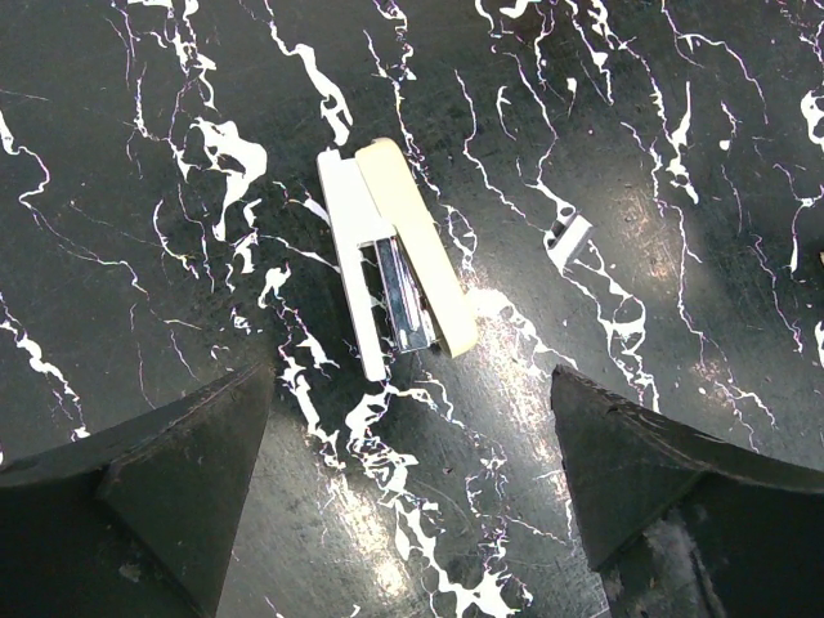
> How deep is the cream stapler near <393, 263> relative to the fingertips, in the gripper's pointing direction in cm? Tell me briefly.
Close to 8.0 cm.
> State the lateral offset of the cream stapler near <393, 263> with respect to the gripper tips. Report lengths in cm. Tell me briefly.
Approximately 0.8 cm left.
